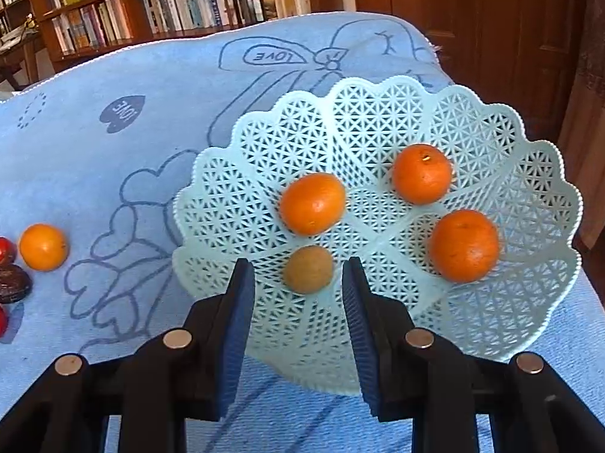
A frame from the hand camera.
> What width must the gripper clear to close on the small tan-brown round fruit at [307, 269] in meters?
about 0.029 m
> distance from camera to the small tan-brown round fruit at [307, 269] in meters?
about 0.187 m
